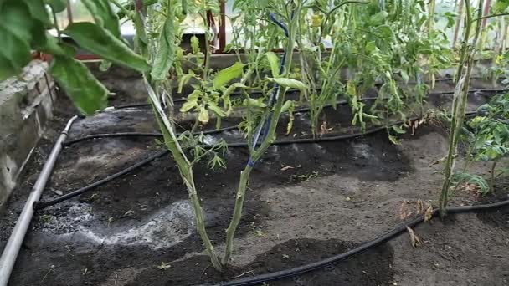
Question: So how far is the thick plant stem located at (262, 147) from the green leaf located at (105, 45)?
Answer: 0.70 m

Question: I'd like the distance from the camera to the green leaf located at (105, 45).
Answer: 0.97 m

